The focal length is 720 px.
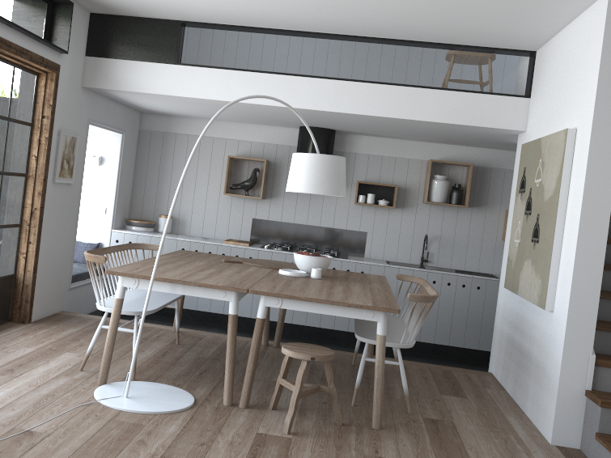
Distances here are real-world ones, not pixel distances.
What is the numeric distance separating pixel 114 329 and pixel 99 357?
0.82 metres

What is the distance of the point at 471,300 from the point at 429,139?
1.79m

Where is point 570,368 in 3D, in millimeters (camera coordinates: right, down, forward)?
(1646, 868, 4607)

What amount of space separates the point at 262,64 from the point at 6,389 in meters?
3.65

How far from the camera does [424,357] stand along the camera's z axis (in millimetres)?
7552

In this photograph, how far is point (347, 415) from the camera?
4653 mm

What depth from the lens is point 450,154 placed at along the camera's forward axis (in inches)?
324

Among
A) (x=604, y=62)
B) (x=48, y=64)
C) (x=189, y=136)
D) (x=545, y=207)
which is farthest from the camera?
(x=189, y=136)

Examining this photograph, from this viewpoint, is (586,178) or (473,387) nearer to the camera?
(586,178)

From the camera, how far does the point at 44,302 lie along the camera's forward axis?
6.34 metres

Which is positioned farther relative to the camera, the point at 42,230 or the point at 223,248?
the point at 223,248

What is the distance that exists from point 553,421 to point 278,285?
1930mm

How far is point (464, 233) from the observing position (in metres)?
8.25

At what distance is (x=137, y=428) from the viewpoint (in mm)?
3881

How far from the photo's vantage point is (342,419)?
14.9ft

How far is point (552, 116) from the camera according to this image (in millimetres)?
5509

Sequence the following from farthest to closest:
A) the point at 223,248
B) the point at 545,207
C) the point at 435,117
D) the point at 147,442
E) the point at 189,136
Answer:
the point at 189,136 → the point at 223,248 → the point at 435,117 → the point at 545,207 → the point at 147,442

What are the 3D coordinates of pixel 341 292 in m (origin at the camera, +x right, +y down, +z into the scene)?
(0.24, 0.43, 4.86)

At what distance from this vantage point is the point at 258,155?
8367mm

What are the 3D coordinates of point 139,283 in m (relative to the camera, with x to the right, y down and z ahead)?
(-1.07, 0.35, 4.57)

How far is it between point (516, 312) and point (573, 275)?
136cm

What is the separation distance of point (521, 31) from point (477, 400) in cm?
286

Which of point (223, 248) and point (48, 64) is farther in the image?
point (223, 248)
